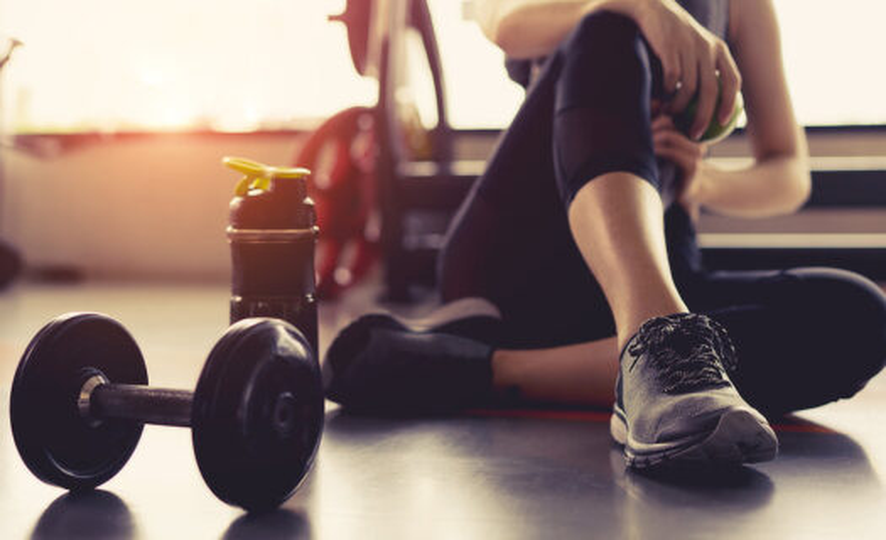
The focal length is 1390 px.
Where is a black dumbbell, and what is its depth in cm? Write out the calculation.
Location: (223, 409)
Endpoints: (10, 399), (321, 415)
Apparent size = √((321 - 10)² + (415 - 399)²) = 311 px
Actual size ≈ 28.0 cm
Distance = focal length × actual size / apparent size = 1390 × 28.0 / 311 = 125.1 cm
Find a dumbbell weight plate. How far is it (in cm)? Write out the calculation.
Location: (257, 414)
Endpoints: (247, 508), (269, 319)
Apparent size = √((269 - 247)² + (508 - 319)²) = 190 px
Actual size ≈ 16.4 cm
Distance = focal length × actual size / apparent size = 1390 × 16.4 / 190 = 120.0 cm
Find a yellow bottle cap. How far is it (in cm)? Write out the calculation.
Location: (260, 174)
Endpoints: (221, 161), (307, 174)
Apparent size = √((307 - 221)² + (174 - 161)²) = 87 px
Actual size ≈ 9.1 cm
Distance = focal length × actual size / apparent size = 1390 × 9.1 / 87 = 145.4 cm
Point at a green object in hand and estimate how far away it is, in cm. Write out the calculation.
Location: (714, 124)
Endpoints: (675, 124), (740, 117)
Apparent size = √((740 - 675)² + (124 - 117)²) = 65 px
Actual size ≈ 7.2 cm
Distance = focal length × actual size / apparent size = 1390 × 7.2 / 65 = 154.0 cm
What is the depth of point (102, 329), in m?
1.329
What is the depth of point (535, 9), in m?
1.678
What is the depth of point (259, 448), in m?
1.192
